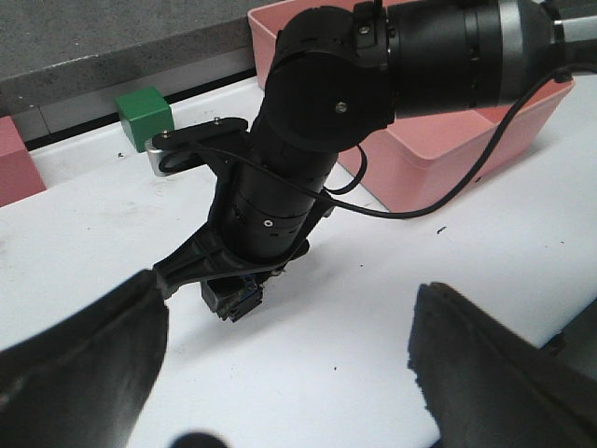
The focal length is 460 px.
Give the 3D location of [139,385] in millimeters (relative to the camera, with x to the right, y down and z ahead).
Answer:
(-33, 38, 96)

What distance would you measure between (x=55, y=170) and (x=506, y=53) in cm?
47.2

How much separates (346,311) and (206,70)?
36.5cm

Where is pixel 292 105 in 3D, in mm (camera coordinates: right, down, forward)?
(-3, -47, 220)

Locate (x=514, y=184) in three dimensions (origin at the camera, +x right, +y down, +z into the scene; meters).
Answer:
(0.250, -0.022, 0.535)

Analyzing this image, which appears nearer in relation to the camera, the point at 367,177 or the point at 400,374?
the point at 400,374

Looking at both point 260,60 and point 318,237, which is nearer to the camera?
point 318,237

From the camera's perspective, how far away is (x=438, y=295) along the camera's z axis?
9.8 centimetres

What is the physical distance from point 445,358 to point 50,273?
421 millimetres

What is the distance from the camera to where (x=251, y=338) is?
395mm

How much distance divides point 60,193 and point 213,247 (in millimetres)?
261

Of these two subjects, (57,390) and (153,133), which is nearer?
(57,390)

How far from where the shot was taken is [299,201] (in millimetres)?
281

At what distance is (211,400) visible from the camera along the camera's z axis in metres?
0.360

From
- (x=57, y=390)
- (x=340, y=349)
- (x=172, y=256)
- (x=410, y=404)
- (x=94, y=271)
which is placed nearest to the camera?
(x=57, y=390)

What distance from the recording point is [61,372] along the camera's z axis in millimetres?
68

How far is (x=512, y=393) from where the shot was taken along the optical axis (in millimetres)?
74

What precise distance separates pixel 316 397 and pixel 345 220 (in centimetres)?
18.4

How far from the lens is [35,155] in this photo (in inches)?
20.45

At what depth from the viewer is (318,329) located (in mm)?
404

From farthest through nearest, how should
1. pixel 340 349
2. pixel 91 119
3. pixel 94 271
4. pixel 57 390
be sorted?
pixel 91 119, pixel 94 271, pixel 340 349, pixel 57 390

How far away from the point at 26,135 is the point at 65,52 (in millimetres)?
107

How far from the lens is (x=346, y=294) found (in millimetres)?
428
